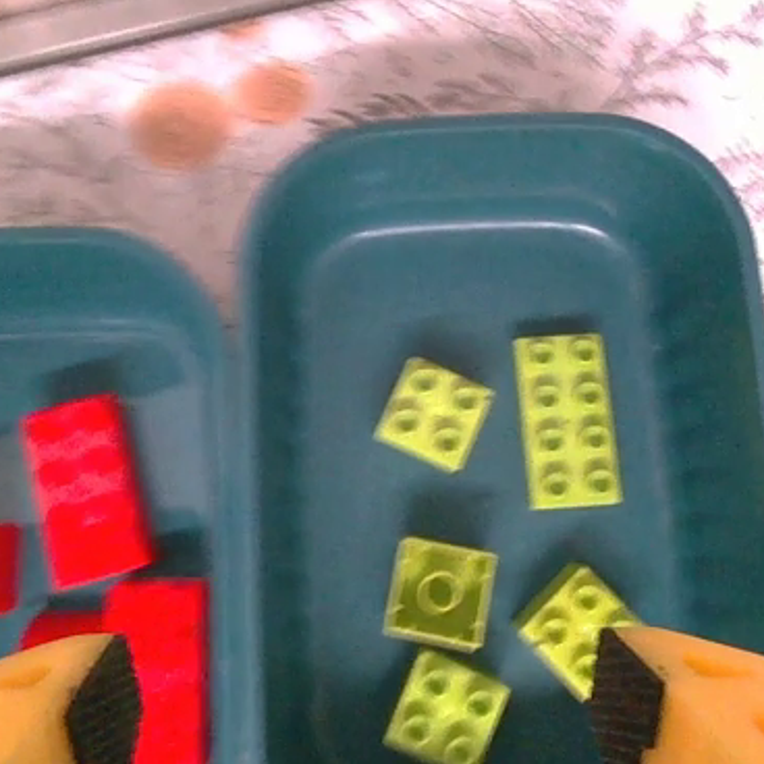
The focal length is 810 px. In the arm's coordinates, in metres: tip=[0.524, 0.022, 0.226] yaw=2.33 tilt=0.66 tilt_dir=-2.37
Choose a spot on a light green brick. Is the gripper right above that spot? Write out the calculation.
Light green brick: pixel (437, 412)
Where the gripper would land: (369, 581)
Error right in the picture ≈ 0.025 m
Error up in the picture ≈ 0.059 m
Picture right, in the arm's axes = (cos(yaw), sin(yaw)) = (cos(2.33), sin(2.33)) = (-0.688, 0.725)
Picture up, in the arm's axes = (-sin(yaw), cos(yaw)) = (-0.725, -0.688)
Move = error right · picture right + error up · picture up = 0.025 · (-0.688, 0.725) + 0.059 · (-0.725, -0.688) = (-0.060, -0.022) m
New position = tip + move = (0.524, 0.022) + (-0.060, -0.022) = (0.464, 0.000) m
Length of the move = √((-0.060)² + (-0.022)²) = 0.064 m
Lined up (within 0.02 m)? 0.064 ≥ 0.02, so no
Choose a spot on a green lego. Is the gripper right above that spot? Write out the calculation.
Green lego: pixel (449, 708)
Where the gripper would land: (369, 581)
Error right in the picture ≈ 0.026 m
Error up in the picture ≈ -0.041 m
Picture right, in the arm's axes = (cos(yaw), sin(yaw)) = (cos(2.33), sin(2.33)) = (-0.688, 0.725)
Picture up, in the arm's axes = (-sin(yaw), cos(yaw)) = (-0.725, -0.688)
Move = error right · picture right + error up · picture up = 0.026 · (-0.688, 0.725) + (-0.041) · (-0.725, -0.688) = (0.012, 0.047) m
New position = tip + move = (0.524, 0.022) + (0.012, 0.047) = (0.536, 0.069) m
Length of the move = √(0.012² + 0.047²) = 0.049 m
Lined up (within 0.02 m)? 0.049 ≥ 0.02, so no
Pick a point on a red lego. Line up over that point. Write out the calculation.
Red lego: pixel (82, 455)
Where the gripper would land: (369, 581)
Error right in the picture ≈ -0.101 m
Error up in the picture ≈ 0.046 m
Picture right, in the arm's axes = (cos(yaw), sin(yaw)) = (cos(2.33), sin(2.33)) = (-0.688, 0.725)
Picture up, in the arm's axes = (-sin(yaw), cos(yaw)) = (-0.725, -0.688)
Move = error right · picture right + error up · picture up = -0.101 · (-0.688, 0.725) + 0.046 · (-0.725, -0.688) = (0.036, -0.105) m
New position = tip + move = (0.524, 0.022) + (0.036, -0.105) = (0.560, -0.083) m
Length of the move = √(0.036² + (-0.105)²) = 0.111 m
Already lined up (within 0.02 m)? 0.111 ≥ 0.02, so no
